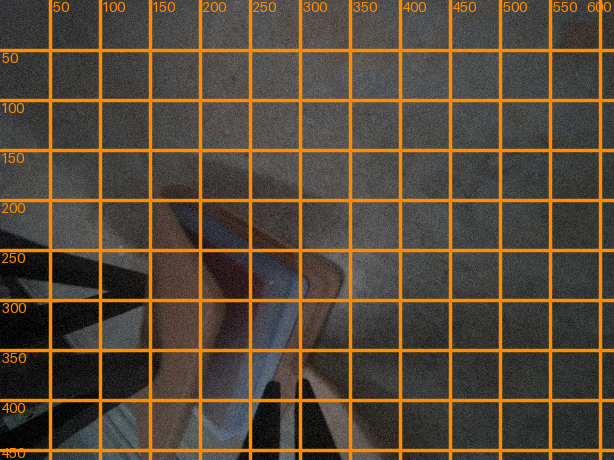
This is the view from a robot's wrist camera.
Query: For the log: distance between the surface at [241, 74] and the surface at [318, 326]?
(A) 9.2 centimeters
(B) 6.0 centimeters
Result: A
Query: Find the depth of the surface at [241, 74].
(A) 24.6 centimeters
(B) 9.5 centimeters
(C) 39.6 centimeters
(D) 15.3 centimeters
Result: B
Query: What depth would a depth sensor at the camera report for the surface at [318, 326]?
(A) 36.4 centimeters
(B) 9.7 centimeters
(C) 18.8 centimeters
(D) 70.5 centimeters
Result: B
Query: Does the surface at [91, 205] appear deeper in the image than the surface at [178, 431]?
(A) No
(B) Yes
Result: B
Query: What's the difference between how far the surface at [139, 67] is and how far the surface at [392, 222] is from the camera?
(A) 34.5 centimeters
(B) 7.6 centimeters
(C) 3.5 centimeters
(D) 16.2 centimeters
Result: C
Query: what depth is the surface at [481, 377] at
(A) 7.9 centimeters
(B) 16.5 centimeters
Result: A
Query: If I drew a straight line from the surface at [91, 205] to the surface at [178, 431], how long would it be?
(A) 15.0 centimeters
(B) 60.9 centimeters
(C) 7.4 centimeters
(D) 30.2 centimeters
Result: A
